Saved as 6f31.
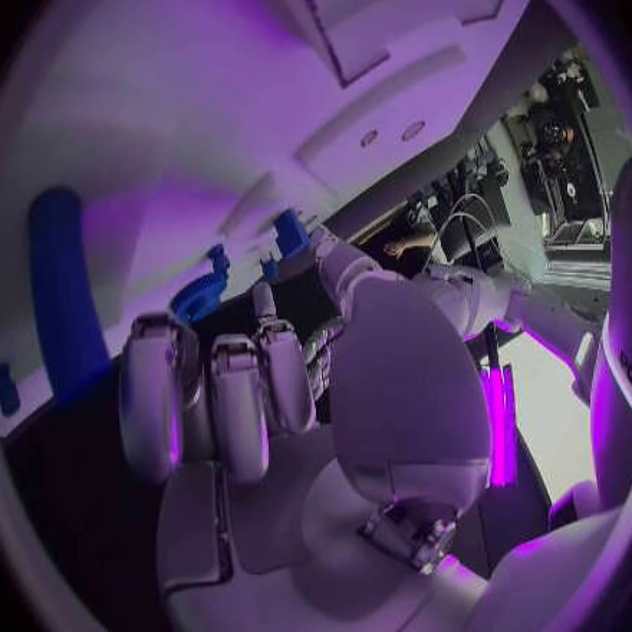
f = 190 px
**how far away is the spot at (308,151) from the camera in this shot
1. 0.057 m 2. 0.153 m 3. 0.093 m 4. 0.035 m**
3

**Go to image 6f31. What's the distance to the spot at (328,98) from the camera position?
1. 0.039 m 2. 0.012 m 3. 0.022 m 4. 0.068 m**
4

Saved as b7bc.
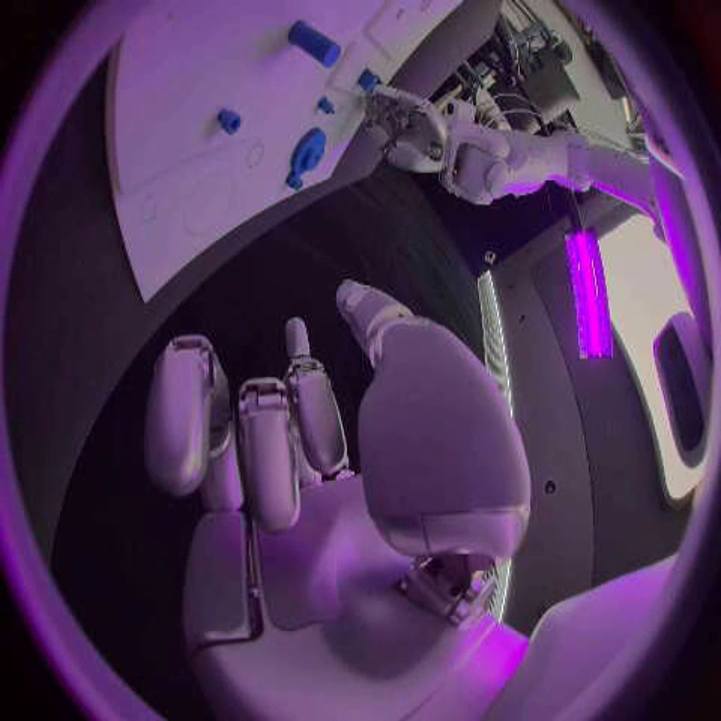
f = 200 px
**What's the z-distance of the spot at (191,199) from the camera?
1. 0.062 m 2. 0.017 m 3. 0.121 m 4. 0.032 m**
3

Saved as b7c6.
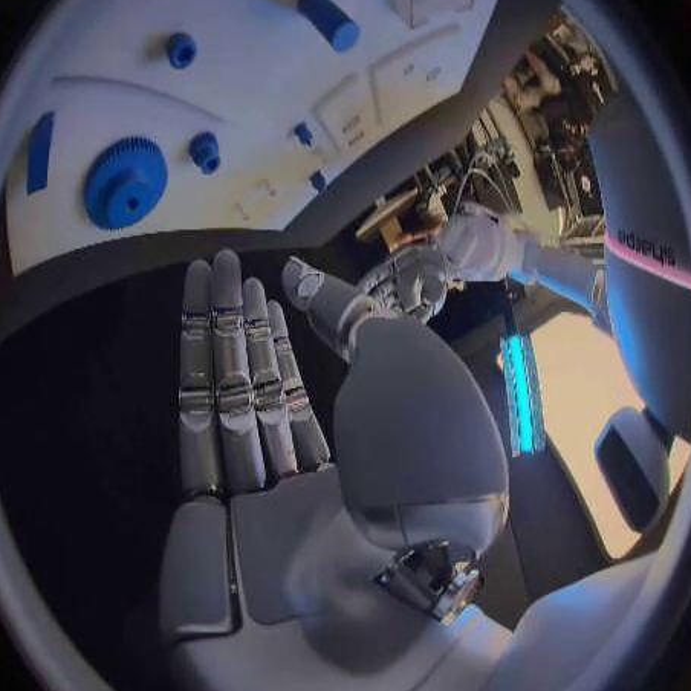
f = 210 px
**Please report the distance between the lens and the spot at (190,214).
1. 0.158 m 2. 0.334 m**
1

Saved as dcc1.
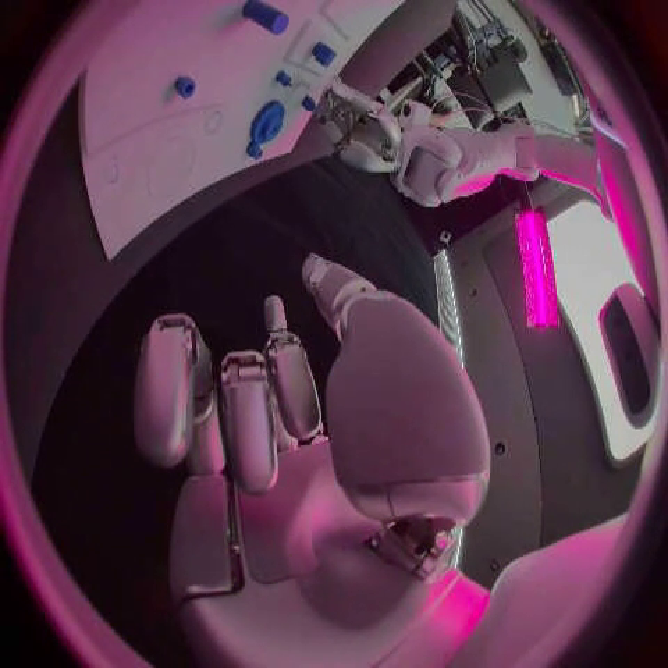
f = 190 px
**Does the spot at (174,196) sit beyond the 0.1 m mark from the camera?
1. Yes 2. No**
1

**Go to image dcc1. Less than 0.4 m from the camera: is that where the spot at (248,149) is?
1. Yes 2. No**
1

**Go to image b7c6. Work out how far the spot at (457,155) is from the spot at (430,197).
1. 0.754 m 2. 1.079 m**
1

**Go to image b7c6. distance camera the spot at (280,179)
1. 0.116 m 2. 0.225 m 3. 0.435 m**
2

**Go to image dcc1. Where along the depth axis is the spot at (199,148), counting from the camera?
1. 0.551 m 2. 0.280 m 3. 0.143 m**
3

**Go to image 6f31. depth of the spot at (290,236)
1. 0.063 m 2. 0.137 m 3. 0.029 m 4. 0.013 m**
2

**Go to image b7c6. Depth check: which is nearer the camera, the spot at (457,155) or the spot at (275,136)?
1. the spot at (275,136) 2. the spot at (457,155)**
1

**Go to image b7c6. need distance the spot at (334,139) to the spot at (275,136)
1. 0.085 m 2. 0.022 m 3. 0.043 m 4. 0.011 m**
1

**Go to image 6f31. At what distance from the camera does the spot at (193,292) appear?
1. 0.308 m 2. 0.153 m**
2

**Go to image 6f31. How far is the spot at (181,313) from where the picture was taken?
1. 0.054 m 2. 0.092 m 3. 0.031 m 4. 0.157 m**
4

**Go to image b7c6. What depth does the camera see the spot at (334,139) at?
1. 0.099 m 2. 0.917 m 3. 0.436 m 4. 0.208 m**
4

